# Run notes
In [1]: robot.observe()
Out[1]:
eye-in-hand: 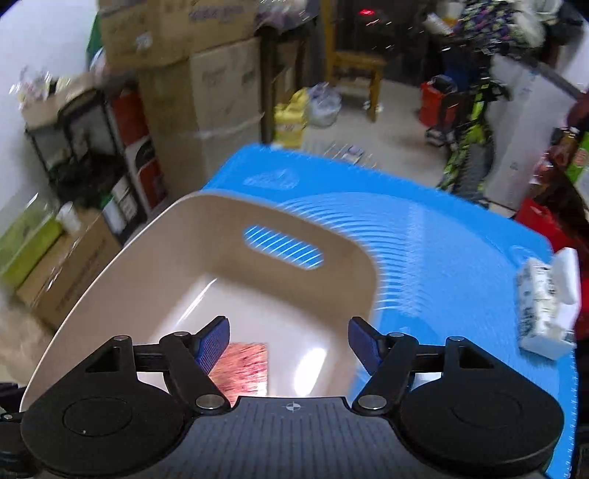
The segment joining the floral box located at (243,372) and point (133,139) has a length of 95 cm.
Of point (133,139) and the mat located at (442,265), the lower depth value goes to the mat located at (442,265).
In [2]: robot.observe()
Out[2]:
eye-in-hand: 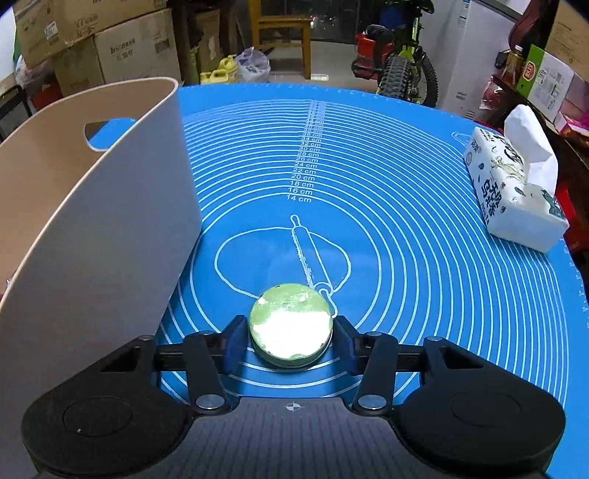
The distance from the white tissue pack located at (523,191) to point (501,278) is 8 cm.
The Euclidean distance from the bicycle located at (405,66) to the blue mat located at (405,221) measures 45 cm.
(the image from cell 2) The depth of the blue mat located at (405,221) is 22 cm.
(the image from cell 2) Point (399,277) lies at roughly 19 cm from the camera.
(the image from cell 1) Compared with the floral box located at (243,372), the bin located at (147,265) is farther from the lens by 3 cm.
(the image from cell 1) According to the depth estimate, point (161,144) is 83 cm from the camera.
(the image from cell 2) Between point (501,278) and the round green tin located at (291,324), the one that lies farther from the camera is point (501,278).
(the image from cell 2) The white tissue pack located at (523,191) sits 17 cm from the camera.
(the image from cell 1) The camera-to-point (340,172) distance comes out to 48 cm.
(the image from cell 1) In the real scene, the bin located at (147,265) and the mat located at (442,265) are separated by 37 cm, point to point.
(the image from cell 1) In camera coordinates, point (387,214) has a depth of 41 cm.
